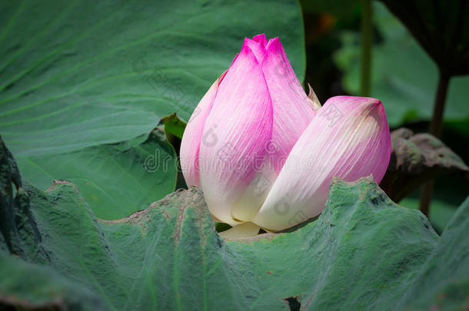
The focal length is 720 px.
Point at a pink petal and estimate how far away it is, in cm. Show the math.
Pixel: (234, 135)
Opposite edges: (219, 218), (251, 51)
Span in the image = √((251 − 219)² + (218 − 51)²) = 170 px
Physical span ≈ 10.0 cm
Depth = focal length × physical span ÷ span in the image = 720 × 10.0 ÷ 170 = 42.4 cm
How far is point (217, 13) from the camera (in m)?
0.599
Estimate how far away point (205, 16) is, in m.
0.595
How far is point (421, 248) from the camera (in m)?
0.380
